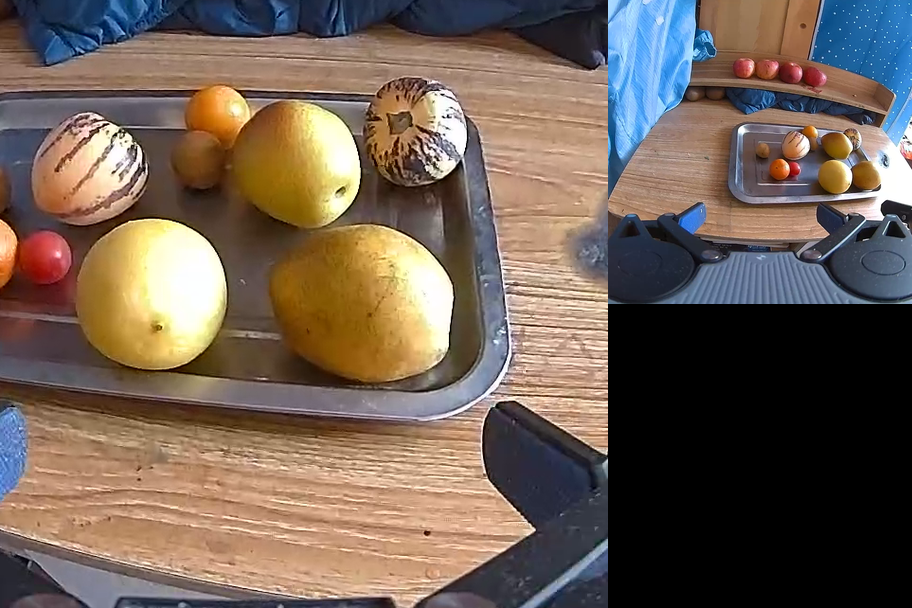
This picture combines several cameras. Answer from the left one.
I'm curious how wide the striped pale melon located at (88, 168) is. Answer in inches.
Roughly 2.0in.
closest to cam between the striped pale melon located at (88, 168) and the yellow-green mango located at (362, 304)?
The yellow-green mango.
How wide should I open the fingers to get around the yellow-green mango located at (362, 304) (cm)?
Roughly 6.5cm.
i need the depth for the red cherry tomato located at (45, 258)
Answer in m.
Roughly 0.300m.
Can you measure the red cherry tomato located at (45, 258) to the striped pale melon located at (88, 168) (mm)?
Roughly 44mm.
